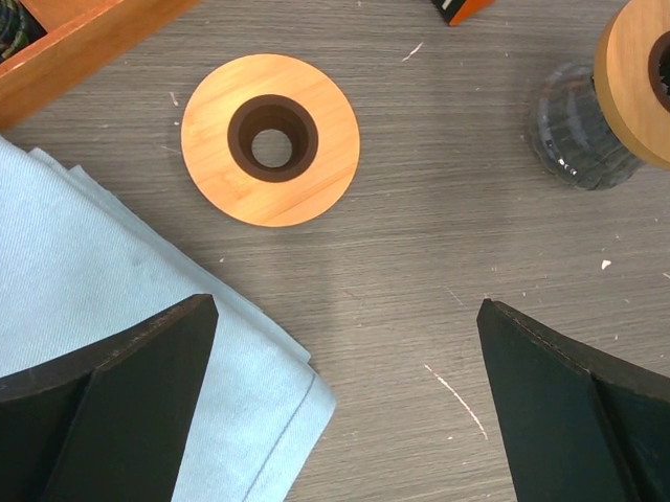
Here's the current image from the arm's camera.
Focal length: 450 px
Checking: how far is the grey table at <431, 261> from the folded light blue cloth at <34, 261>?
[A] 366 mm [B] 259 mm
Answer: B
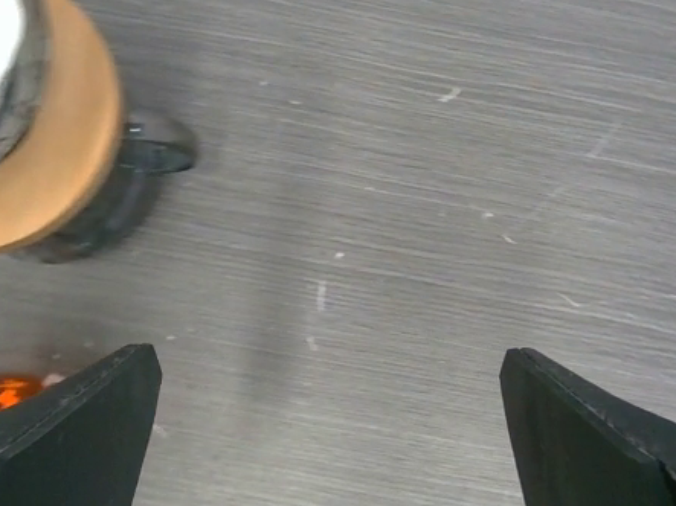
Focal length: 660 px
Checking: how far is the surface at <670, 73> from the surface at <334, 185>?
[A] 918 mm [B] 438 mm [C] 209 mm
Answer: C
